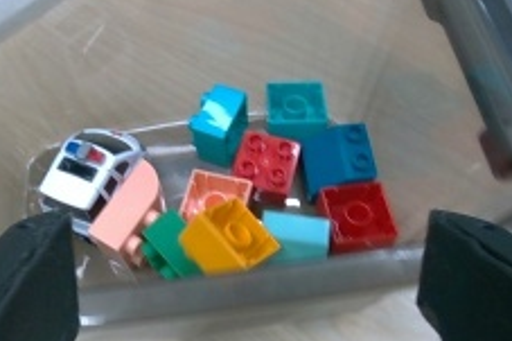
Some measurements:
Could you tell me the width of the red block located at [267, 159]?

3.3 centimetres

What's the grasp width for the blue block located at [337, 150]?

3.5 centimetres

